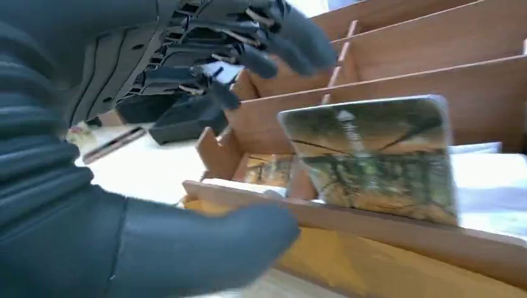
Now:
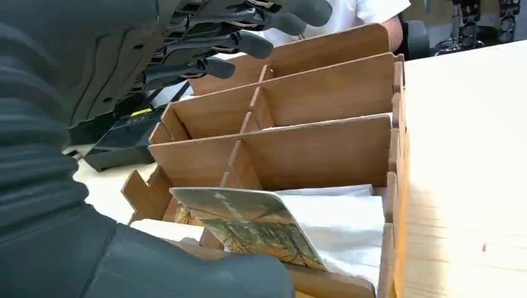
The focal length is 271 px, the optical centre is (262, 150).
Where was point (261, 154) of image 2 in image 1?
hidden
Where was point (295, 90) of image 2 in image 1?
[392, 43]
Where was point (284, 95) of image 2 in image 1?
[376, 51]
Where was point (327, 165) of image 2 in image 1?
hidden
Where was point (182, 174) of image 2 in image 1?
[254, 136]
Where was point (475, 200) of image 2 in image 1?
out of view
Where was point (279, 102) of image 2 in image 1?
[370, 58]
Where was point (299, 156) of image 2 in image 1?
hidden
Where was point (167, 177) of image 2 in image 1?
[237, 140]
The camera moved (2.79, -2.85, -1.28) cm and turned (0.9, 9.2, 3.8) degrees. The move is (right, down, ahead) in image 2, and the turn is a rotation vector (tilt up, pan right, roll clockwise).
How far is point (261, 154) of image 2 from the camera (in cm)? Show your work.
Same point in image 1: hidden, so can't triangulate
Depth by eye ≈ 19.5 cm
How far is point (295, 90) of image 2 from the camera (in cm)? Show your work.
Same point in image 1: (392, 43)
Lens distortion: small
Corrected for the turn = (392, 43) rotated by (-0.9, -9.2, -3.8) degrees = (335, 47)
Disparity in y = 47 − 90 = -43 px
Pixels from centre = 47 − 150 = -103 px
Depth = (focal length × move down − pixels from centre × move ahead) ÷ disparity = (271 × (-2.85) − (-103) × (-1.28)) ÷ (-43) = (-772.35 − 131.84) ÷ (-43) = -904.19 ÷ (-43) = 21.0 cm
